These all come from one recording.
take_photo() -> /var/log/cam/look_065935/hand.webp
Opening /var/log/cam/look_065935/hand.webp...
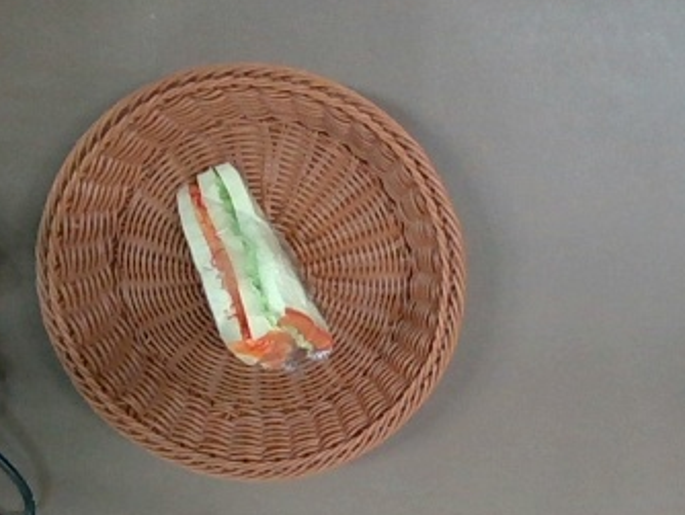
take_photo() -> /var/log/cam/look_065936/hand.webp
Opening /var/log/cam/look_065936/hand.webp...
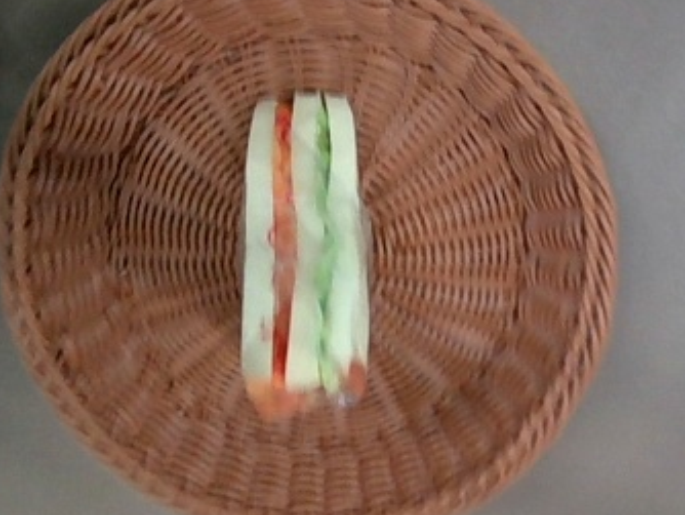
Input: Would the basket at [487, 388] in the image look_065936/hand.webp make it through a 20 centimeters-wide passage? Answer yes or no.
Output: no
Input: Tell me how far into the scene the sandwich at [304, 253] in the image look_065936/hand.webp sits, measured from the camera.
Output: Roughly 33.2 centimeters.
